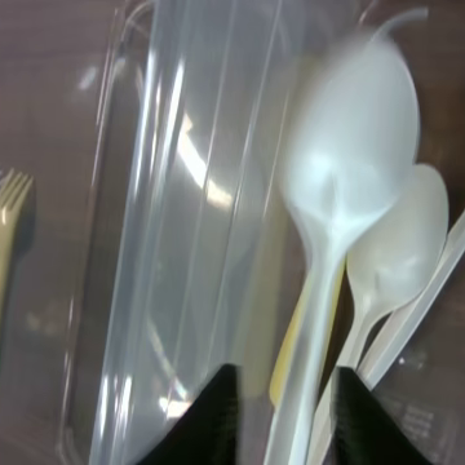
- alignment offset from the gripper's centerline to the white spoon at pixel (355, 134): 26 millimetres right, then 38 millimetres up
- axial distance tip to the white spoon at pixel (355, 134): 89 millimetres
